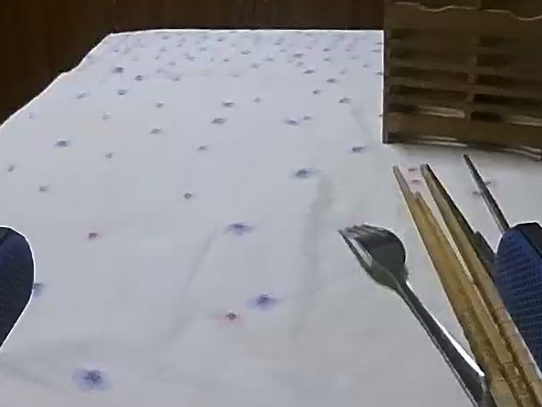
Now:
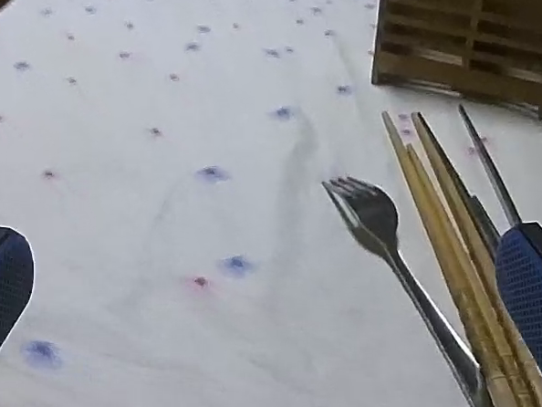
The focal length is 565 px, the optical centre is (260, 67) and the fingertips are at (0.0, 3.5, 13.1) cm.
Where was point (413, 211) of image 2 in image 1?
[421, 247]
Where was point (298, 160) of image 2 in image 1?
[317, 212]
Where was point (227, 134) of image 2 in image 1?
[252, 194]
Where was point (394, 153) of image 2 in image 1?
[404, 201]
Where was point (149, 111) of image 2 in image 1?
[180, 178]
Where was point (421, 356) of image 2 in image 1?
[430, 368]
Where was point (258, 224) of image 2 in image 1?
[282, 267]
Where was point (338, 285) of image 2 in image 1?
[354, 312]
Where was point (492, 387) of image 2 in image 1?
[494, 390]
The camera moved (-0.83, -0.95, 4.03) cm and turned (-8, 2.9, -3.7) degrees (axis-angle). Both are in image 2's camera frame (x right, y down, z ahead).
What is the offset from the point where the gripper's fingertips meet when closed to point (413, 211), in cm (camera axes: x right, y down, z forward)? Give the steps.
Match in image 1: (421, 247)
Lens distortion: too large to triangulate
Estimated depth ≈ 28.8 cm
Right of the camera ≈ 8.2 cm
Down from the camera ≈ 7.7 cm
Offset = (right, down, depth) - fingertips = (8.2, 7.7, 28.8) - (0.0, 3.5, 13.1) = (8.2, 4.2, 15.7) cm
Between the fingers? no
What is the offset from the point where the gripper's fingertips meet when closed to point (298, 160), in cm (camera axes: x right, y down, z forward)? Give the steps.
Match in image 1: (317, 212)
Lens distortion: too large to triangulate
Estimated depth ≈ 32.5 cm
Right of the camera = (x - centre x) · depth / focal length = (298 - 260) · 32.5 / 565 = 2.2 cm
Down from the camera = (y - centre y) · depth / focal length = (160 - 67) · 32.5 / 565 = 5.3 cm
Offset = (right, down, depth) - fingertips = (2.2, 5.3, 32.5) - (0.0, 3.5, 13.1) = (2.2, 1.8, 19.4) cm
Between the fingers? no
